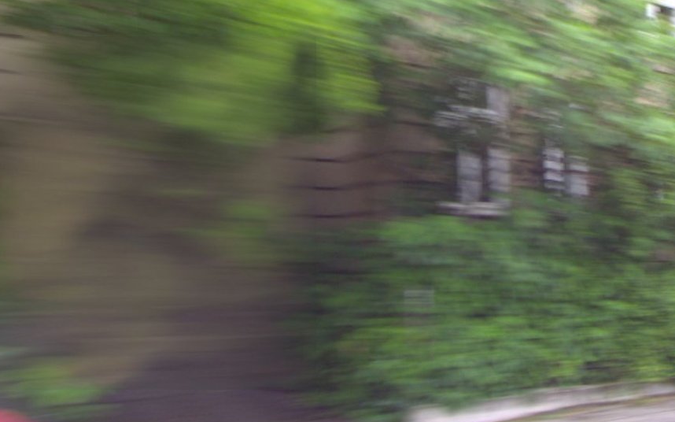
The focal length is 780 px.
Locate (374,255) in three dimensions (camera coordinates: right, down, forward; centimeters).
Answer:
(43, 49, 895)

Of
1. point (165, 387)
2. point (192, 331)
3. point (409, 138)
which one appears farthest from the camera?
point (192, 331)

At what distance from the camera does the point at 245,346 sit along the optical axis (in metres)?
13.2

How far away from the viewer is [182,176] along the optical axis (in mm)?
15851

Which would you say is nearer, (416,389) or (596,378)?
(416,389)

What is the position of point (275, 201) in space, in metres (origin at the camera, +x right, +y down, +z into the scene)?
(-0.87, -0.11, 11.87)

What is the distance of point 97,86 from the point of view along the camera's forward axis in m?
7.39

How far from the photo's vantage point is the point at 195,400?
9702mm

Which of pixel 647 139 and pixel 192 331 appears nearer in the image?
pixel 647 139

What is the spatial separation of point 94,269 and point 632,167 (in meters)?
16.3

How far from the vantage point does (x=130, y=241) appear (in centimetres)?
1921

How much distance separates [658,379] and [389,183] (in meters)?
4.33

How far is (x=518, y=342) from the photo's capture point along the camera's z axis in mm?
8282

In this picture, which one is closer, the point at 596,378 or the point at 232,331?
the point at 596,378

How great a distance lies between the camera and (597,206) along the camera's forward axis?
9.03m

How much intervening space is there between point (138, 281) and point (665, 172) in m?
12.6

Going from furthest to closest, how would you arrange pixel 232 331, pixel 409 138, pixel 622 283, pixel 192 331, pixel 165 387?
pixel 192 331 > pixel 232 331 > pixel 165 387 > pixel 622 283 > pixel 409 138

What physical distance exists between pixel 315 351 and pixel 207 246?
5747 millimetres

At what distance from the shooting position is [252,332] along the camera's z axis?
1289cm

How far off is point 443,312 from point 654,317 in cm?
341

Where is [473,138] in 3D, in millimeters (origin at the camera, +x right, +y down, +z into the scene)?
(1440, -747, 8223)

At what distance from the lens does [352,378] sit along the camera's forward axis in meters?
8.70

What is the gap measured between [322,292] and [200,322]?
20.2ft
